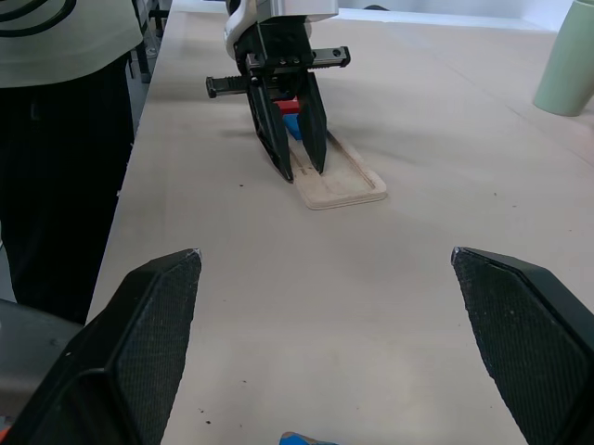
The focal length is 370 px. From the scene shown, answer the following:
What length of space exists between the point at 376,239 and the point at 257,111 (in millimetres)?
127

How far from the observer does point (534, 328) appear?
0.069 m

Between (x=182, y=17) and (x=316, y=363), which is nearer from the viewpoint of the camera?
(x=316, y=363)

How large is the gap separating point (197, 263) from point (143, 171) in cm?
18.8

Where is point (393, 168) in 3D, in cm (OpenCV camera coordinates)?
(7.6, -4.1, 27.6)

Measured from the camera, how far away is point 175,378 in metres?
0.080

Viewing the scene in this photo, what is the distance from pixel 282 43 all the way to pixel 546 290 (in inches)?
9.67

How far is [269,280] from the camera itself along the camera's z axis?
7.42 inches

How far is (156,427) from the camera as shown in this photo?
6.9 centimetres

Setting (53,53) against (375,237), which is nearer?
(375,237)

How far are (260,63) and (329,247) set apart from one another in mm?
146

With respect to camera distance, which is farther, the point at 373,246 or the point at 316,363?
the point at 373,246

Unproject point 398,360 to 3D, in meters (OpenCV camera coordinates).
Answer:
(0.046, 0.059, 0.157)

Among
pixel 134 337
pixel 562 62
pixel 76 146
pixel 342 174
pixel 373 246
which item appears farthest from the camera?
pixel 76 146

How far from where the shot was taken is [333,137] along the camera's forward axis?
0.302m

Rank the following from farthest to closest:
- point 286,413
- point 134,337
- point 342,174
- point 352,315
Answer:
point 342,174 > point 352,315 > point 286,413 > point 134,337

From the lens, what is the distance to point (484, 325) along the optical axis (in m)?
0.087

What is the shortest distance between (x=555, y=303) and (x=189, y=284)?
0.253ft

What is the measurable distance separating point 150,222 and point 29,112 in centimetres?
35.3

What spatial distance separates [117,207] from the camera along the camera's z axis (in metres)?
0.231

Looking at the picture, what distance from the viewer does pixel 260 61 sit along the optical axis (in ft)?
0.858

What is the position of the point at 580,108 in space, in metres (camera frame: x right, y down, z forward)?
(0.308, -0.122, 0.385)

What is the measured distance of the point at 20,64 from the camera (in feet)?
1.262
